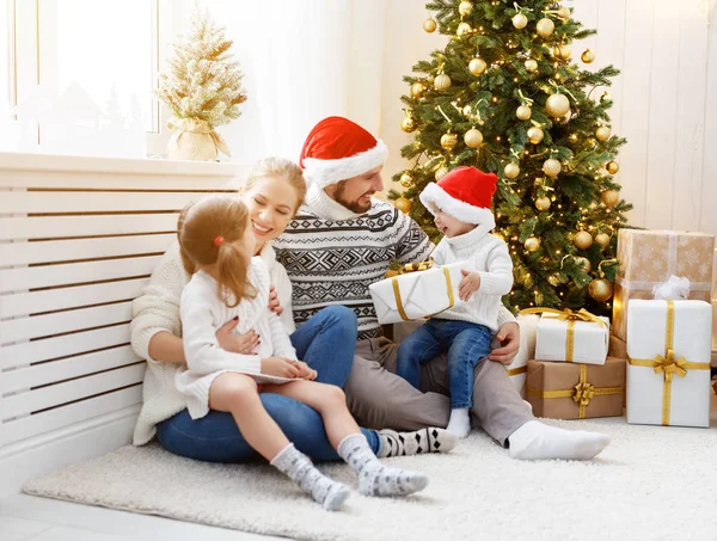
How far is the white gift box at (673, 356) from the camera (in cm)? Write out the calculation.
Edge pixels: (669, 300), (667, 425)
Real size ≈ 36.6 cm
Size in the image = √((669 − 667)² + (425 − 300)²) = 125 px
Focal length ≈ 880 px
Depth = focal length × real size / size in the image = 880 × 36.6 / 125 = 257.7 cm
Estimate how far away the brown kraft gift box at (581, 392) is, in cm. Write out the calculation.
Edge pixels: (525, 391), (625, 386)
Real size ≈ 30.1 cm
Size in the image = √((625 − 525)² + (391 − 386)²) = 100 px
Depth = focal length × real size / size in the image = 880 × 30.1 / 100 = 264.9 cm
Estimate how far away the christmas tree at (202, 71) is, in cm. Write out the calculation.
Edge pixels: (201, 13), (201, 121)
Real size ≈ 34.1 cm
Size in the image = 121 − 13 = 108 px
Depth = focal length × real size / size in the image = 880 × 34.1 / 108 = 277.9 cm
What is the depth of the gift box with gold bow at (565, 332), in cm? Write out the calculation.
Edge pixels: (521, 311), (604, 362)
Real size ≈ 29.1 cm
Size in the image = √((604 − 521)² + (362 − 311)²) = 97 px
Depth = focal length × real size / size in the image = 880 × 29.1 / 97 = 264.0 cm
